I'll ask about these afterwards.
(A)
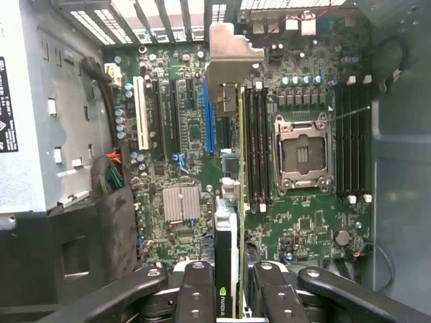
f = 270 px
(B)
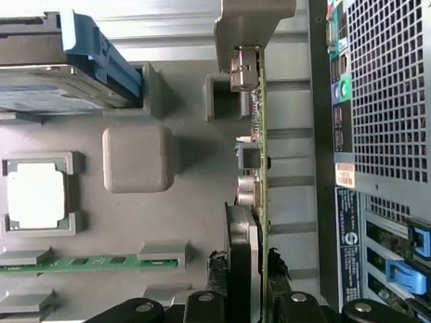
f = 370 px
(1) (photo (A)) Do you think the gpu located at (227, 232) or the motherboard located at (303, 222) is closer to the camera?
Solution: gpu
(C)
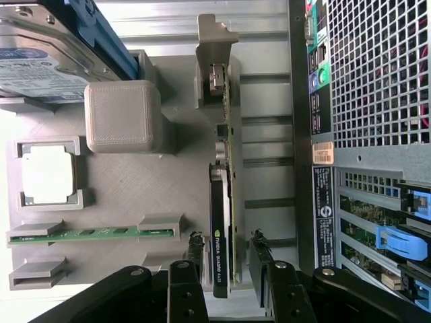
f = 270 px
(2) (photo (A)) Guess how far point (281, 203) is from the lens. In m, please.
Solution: 0.344
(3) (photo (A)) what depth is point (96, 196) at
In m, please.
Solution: 0.251
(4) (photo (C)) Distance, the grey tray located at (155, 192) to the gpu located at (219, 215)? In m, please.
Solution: 0.094
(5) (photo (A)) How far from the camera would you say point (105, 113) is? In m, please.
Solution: 0.315
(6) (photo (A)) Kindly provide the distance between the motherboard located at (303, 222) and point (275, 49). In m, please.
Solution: 0.223
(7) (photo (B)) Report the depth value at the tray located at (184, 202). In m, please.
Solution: 0.300
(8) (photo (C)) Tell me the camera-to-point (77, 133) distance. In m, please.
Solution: 0.242
